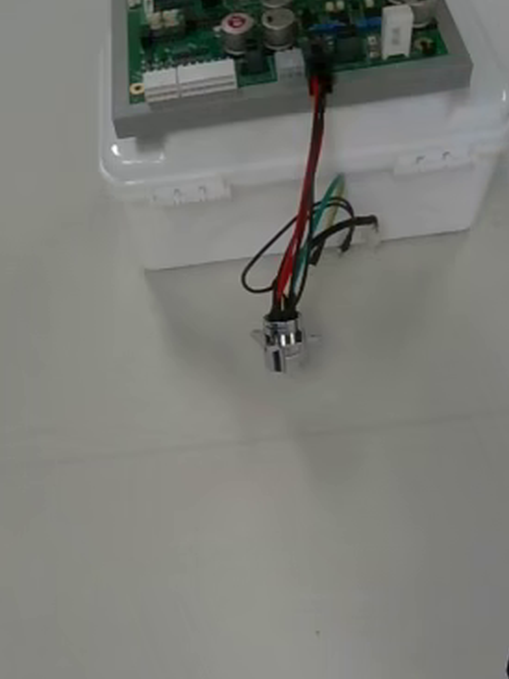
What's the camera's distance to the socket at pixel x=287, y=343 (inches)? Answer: 16.3in
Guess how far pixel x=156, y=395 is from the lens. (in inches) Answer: 18.1in
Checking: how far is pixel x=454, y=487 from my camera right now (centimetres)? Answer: 41.9cm
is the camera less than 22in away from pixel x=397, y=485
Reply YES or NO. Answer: YES
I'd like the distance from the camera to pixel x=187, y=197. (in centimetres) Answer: 42.9cm
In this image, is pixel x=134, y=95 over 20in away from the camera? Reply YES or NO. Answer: NO
